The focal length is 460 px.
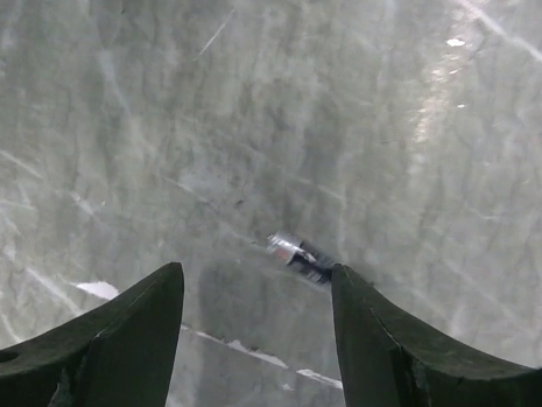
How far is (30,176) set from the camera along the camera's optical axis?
0.573 ft

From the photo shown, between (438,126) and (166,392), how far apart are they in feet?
0.385

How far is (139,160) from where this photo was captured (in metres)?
0.167

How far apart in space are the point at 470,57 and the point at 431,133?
2.6 cm

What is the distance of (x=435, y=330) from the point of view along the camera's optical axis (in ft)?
0.300

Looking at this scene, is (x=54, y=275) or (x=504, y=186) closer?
(x=504, y=186)

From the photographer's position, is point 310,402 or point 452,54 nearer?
point 452,54

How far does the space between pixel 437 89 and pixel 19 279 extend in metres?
0.172

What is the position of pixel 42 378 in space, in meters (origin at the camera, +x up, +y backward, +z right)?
(-0.024, -0.062, -0.032)

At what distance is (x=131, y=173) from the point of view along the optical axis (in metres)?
0.168

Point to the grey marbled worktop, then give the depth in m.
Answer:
(64, 84), 0.168 m

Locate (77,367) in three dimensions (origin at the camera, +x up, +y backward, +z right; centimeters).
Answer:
(-2.7, -7.3, -3.1)

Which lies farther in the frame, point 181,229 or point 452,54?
point 181,229

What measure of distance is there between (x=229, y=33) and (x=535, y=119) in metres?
0.104

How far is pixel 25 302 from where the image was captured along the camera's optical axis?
0.182 metres

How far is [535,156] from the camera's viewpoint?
147 mm

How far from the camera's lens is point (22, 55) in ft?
0.554

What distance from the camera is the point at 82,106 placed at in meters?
0.168
